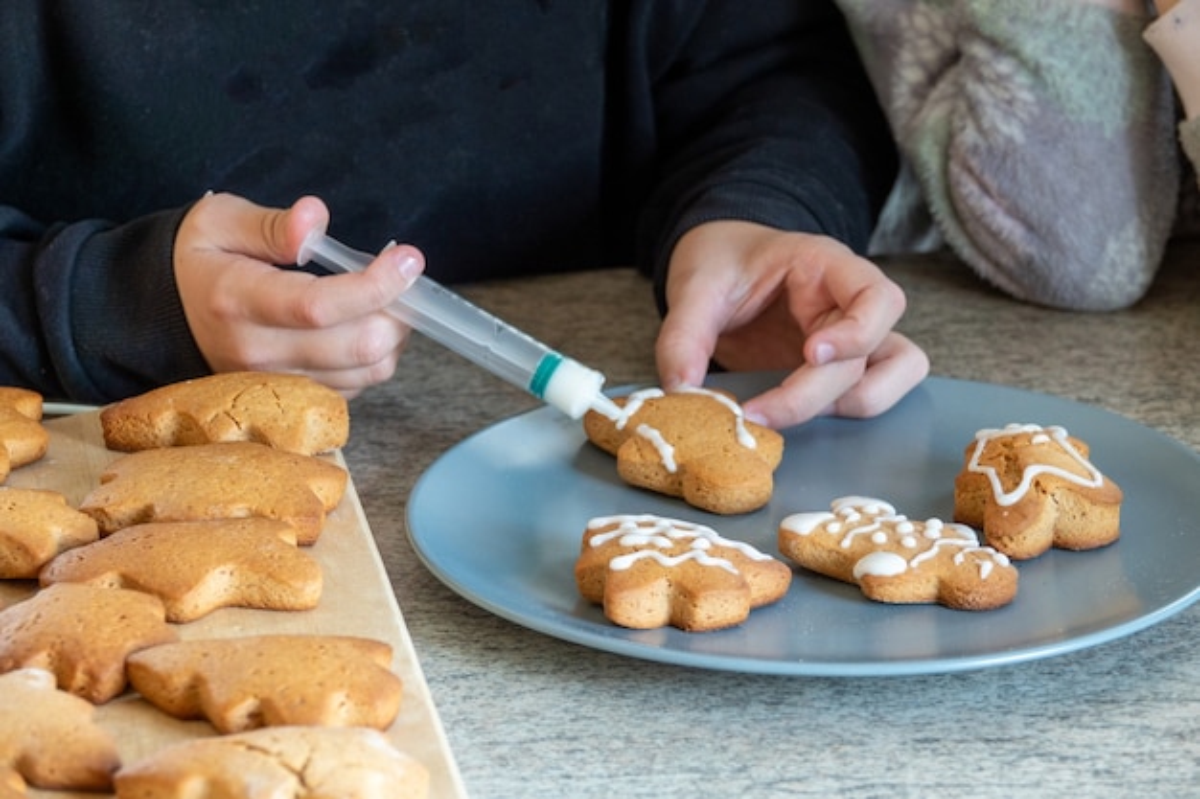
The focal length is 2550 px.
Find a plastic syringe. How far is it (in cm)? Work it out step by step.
Location: (478, 336)
Edge pixels: (305, 240), (616, 412)
Size in pixels = √((616 - 305)² + (412 - 240)²) = 355 px
Real size ≈ 11.6 cm
Depth = focal length × real size / size in pixels = 2550 × 11.6 / 355 = 83.3 cm
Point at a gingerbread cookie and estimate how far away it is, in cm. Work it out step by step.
Location: (200, 566)
Edge pixels: (50, 562), (319, 570)
Size in pixels = √((319 - 50)² + (570 - 562)²) = 269 px
Real size ≈ 7.1 cm
Depth = focal length × real size / size in pixels = 2550 × 7.1 / 269 = 67.3 cm
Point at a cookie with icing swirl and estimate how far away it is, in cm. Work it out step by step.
Location: (900, 556)
Edge pixels: (779, 525), (1016, 585)
Size in pixels = √((1016 - 779)² + (585 - 525)²) = 244 px
Real size ≈ 7.0 cm
Depth = focal length × real size / size in pixels = 2550 × 7.0 / 244 = 73.2 cm
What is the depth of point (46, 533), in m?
0.69
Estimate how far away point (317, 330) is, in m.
0.83
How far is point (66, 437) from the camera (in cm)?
79.3
